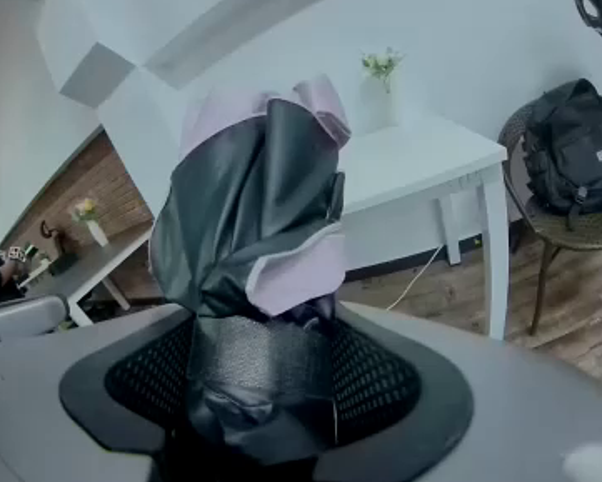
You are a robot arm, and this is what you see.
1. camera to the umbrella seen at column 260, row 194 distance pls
9.3 cm
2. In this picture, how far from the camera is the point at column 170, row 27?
67.0 cm
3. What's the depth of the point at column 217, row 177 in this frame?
8.9 cm
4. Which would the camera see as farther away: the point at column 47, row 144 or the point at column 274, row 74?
The point at column 47, row 144
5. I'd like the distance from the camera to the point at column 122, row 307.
215.8 cm
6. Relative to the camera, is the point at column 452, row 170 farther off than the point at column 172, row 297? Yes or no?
Yes
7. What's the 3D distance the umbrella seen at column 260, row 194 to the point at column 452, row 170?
48.3 cm
